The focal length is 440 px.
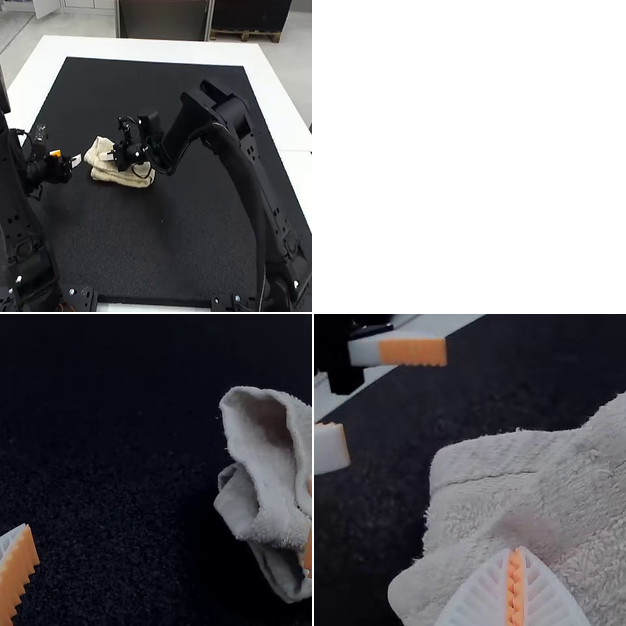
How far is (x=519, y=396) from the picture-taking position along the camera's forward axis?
243mm

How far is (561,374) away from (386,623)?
15.9cm

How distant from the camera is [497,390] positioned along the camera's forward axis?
261mm

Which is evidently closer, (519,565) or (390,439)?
(519,565)

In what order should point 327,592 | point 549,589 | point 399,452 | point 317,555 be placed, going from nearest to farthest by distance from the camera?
point 549,589 → point 327,592 → point 317,555 → point 399,452

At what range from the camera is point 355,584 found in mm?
204

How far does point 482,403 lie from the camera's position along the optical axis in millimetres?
258

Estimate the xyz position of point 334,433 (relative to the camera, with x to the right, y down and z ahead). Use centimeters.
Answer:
(-4.0, -1.1, 12.3)

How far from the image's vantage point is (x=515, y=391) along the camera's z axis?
0.25 metres

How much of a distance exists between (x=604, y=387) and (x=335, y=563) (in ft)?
0.55

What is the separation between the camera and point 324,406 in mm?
429

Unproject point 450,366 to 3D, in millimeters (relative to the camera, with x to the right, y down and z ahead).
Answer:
(-15, -78, 323)

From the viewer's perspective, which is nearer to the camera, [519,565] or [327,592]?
[519,565]

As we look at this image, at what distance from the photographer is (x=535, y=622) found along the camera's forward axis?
10.7 centimetres

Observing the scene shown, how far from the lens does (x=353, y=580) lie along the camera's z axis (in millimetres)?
207

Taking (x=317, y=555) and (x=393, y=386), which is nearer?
(x=317, y=555)

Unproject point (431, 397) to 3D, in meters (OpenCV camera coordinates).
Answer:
(-0.027, -0.050, 0.301)

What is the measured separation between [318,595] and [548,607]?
0.496ft

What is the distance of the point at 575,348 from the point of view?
25.0 centimetres

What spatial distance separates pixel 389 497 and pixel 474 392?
0.09m

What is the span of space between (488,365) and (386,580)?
16.3 cm

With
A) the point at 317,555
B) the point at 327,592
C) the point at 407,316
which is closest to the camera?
the point at 327,592

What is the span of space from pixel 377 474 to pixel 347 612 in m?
0.10
